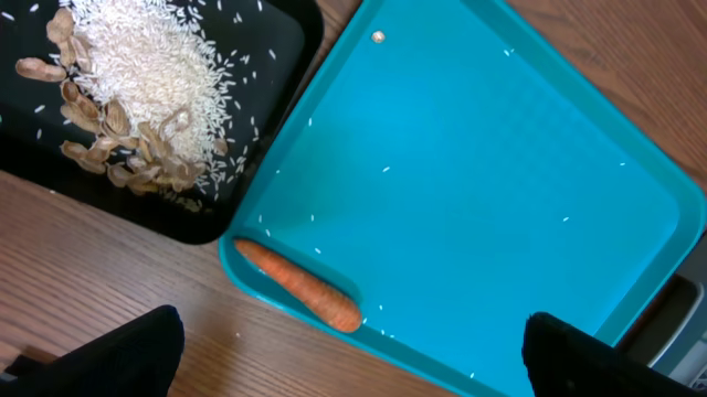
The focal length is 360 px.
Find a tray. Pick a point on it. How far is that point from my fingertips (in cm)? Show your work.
Where the fingertips would meet: at (350, 326), depth ≈ 9.5 cm
Tray: at (465, 191), depth ≈ 31.6 cm
Ahead = object depth - fingertip depth = 31.6 - 9.5 = 22.1 cm
Right of the fingertips ≈ 9.9 cm
Down from the fingertips ≈ -4.1 cm
Straight-line distance = sqrt(ahead^2 + right^2 + down^2) = sqrt(22.1^2 + 9.9^2 + (-4.1)^2) = 24.6 cm
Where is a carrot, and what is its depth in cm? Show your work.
Pixel: (325, 301)
Edge pixels: (237, 239), (360, 326)
Size in the image = sqrt((360 - 237)^2 + (326 - 239)^2) = 151 px
Actual size ≈ 12.5 cm
Distance from the camera = focal length * actual size / size in the image = 360 * 12.5 / 151 = 29.8 cm
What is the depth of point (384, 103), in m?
0.284
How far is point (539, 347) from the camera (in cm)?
8.8
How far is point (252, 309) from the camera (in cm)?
31.2
